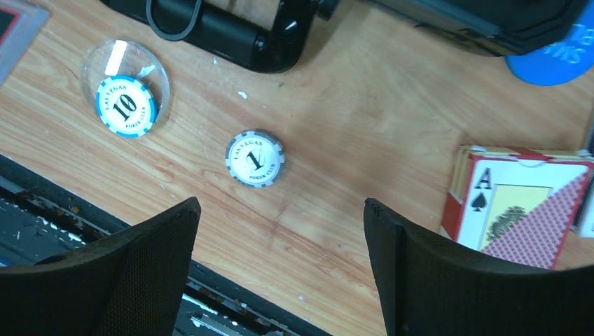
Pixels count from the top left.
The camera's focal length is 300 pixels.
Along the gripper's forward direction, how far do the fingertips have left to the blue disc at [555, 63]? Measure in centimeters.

About 6.8 centimeters along the axis.

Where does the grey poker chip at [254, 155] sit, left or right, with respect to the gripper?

For the grey poker chip at [254, 155], it's left.

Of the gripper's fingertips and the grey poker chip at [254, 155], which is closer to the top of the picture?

The grey poker chip at [254, 155] is closer to the top edge than the gripper's fingertips.

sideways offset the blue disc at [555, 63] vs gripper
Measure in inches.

It comes to 5.9 inches to the right.

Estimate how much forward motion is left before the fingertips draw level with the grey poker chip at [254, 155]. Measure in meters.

The grey poker chip at [254, 155] is 0.051 meters ahead.

